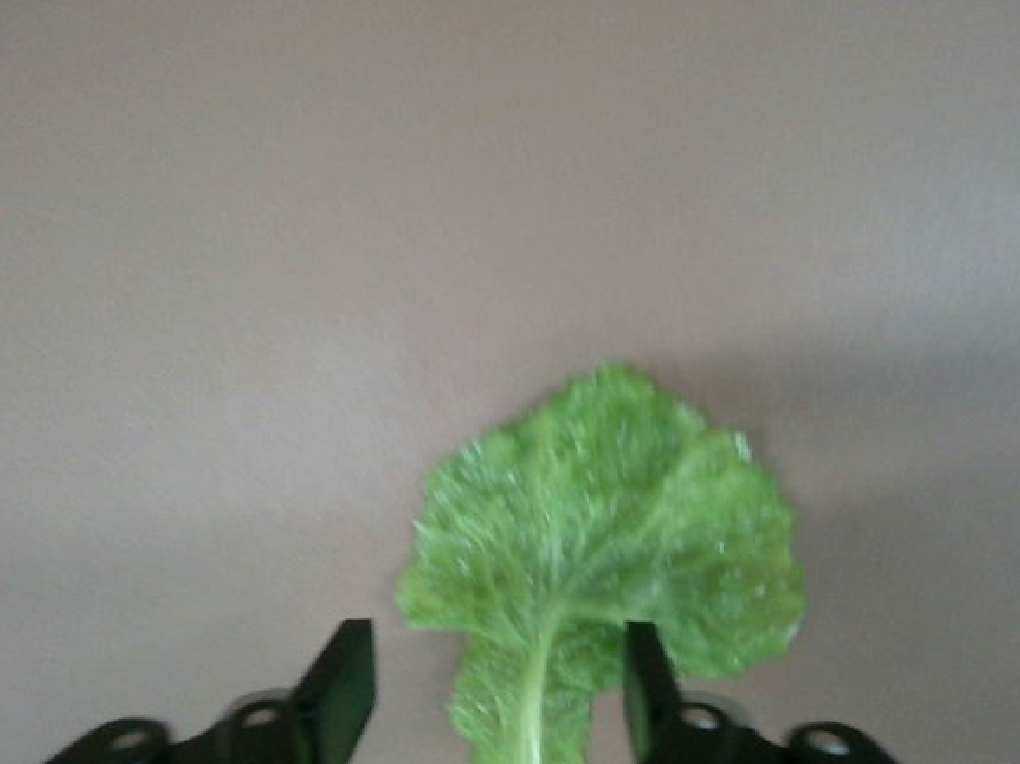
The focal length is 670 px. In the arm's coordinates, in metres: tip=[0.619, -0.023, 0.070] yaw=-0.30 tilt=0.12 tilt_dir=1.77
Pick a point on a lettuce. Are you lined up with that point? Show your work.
Lettuce: pixel (593, 579)
Spot straight below the gripper: (519, 611)
Gap right in the image ≈ 0.025 m
Gap up in the image ≈ 0.011 m
Image right, in the arm's axes = (cos(yaw), sin(yaw)) = (cos(-0.30), sin(-0.30)) = (0.955, -0.296)
Image up, in the arm's axes = (-sin(yaw), cos(yaw)) = (0.296, 0.955)
Move = gap right × image right + gap up × image up = 0.025 × (0.955, -0.296) + 0.011 × (0.296, 0.955) = (0.027, 0.003) m
New position = tip + move = (0.619, -0.023) + (0.027, 0.003) = (0.646, -0.020) m
Length of the move = √(0.027² + 0.003²) = 0.027 m
Lined up (within 0.02 m)? 0.027 ≥ 0.02, so no
